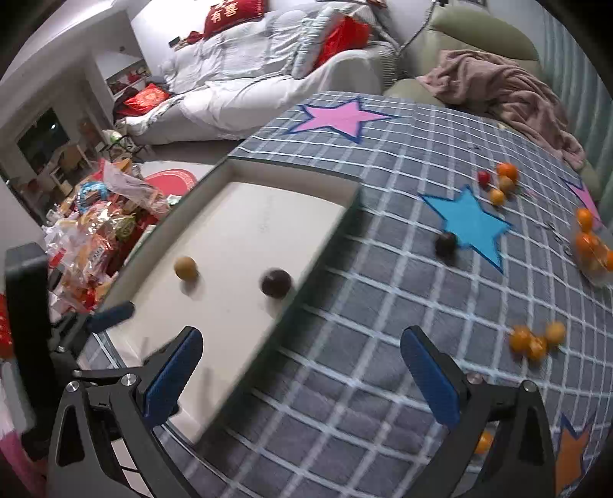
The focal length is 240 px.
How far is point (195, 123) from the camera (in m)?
1.289
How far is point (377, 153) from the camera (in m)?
0.310
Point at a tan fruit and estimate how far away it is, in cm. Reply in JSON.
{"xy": [186, 267], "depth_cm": 22.2}
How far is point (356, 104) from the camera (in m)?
0.436
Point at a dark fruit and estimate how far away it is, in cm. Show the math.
Pixel: (275, 282)
Edge pixels: (266, 296), (285, 271)
Span in the image = sqrt((285 - 266)^2 + (296 - 271)^2) = 31 px
Actual span: about 2.7 cm
Depth = focal length * actual span / span in the image = 240 * 2.7 / 31 = 20.9 cm
